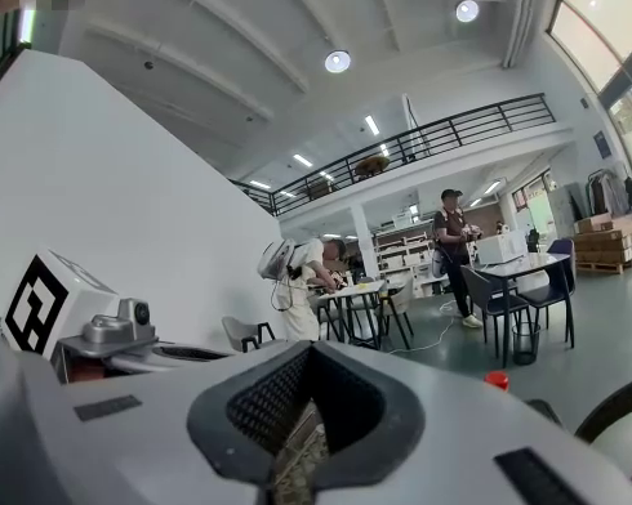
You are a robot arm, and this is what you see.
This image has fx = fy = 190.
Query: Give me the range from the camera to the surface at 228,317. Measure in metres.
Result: 1.66
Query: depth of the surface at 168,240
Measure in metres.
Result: 1.52
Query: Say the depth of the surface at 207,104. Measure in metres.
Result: 4.01
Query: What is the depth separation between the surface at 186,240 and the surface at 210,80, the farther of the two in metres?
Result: 1.54
